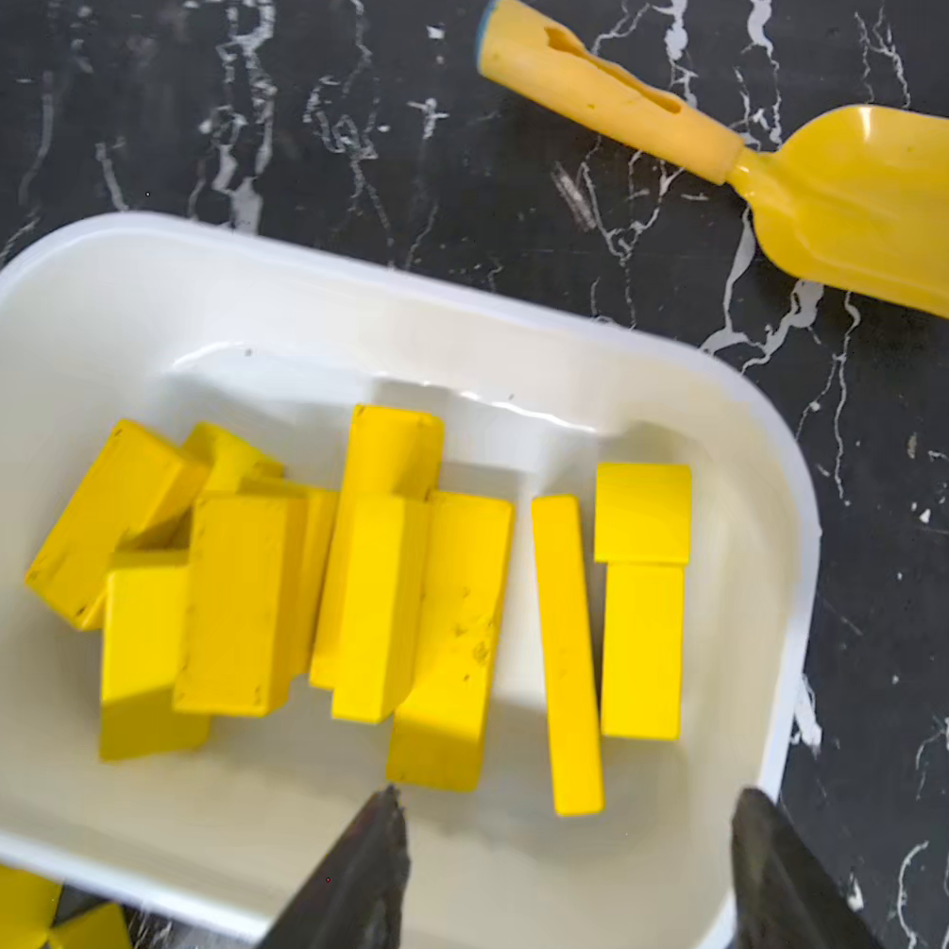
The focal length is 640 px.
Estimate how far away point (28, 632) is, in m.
0.199
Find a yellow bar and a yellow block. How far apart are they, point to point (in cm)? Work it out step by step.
Yellow bar: at (135, 495), depth ≈ 20.3 cm
Yellow block: at (437, 735), depth ≈ 20.6 cm
Difference across the image ≈ 12.0 cm
Depth difference = 20.6 - 20.3 = 0.3 cm
Distance = √(difference across the image² + depth difference²) = √(12.0² + 0.3²) = 12.0 cm
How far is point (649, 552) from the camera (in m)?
0.198
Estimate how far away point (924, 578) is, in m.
0.228
